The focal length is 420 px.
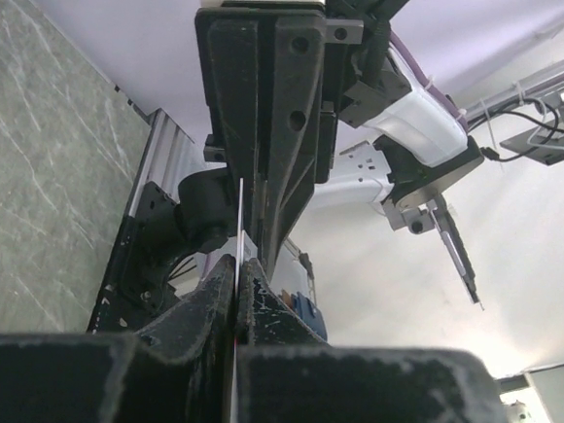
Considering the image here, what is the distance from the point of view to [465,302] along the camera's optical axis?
163.5 centimetres

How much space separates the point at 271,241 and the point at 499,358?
2.215 metres

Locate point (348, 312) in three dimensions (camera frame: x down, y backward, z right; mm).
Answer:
(388, -1627, 253)

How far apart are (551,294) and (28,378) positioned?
6.342 ft

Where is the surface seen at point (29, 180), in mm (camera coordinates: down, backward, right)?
(-33, -425, -266)

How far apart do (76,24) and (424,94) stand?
1.758ft

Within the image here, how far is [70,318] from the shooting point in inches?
15.81

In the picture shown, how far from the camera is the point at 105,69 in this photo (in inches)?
26.68

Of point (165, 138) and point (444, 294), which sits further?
point (444, 294)

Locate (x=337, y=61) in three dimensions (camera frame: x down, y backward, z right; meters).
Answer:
(-0.075, -0.213, 0.028)

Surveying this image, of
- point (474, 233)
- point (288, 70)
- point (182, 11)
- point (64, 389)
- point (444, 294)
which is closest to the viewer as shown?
point (64, 389)

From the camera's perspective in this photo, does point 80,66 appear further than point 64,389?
Yes

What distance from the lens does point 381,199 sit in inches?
21.56

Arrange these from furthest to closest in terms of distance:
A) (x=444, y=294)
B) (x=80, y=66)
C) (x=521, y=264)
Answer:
(x=444, y=294) → (x=521, y=264) → (x=80, y=66)

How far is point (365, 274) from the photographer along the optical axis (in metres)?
1.445

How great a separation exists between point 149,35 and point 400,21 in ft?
1.322

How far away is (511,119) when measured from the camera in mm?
748

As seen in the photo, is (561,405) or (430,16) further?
(561,405)

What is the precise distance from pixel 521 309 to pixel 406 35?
4.641 feet

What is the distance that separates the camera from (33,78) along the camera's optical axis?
1.614ft

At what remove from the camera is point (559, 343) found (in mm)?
1959

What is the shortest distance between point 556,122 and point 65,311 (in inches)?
29.50

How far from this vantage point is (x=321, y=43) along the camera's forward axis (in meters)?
0.184
